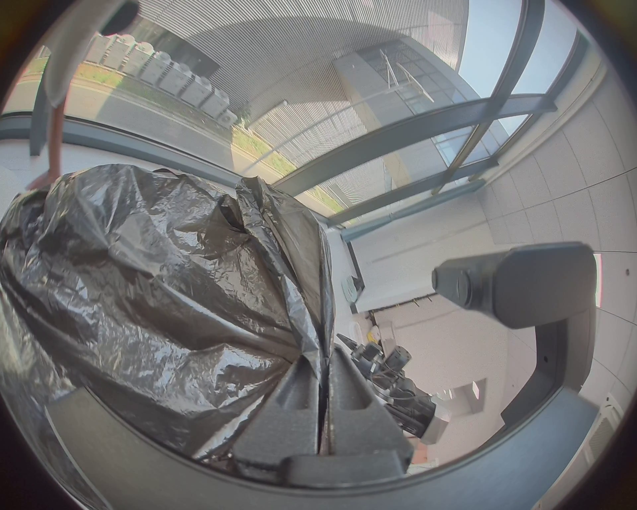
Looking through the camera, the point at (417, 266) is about 2.50 metres away.
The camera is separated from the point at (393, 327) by 2.97 metres.
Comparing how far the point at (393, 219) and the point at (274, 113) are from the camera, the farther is the point at (393, 219).
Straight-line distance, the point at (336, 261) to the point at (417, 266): 1.34 metres.
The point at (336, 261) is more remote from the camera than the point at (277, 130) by 1.48 metres.
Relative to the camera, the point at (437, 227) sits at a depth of 2.42 metres.
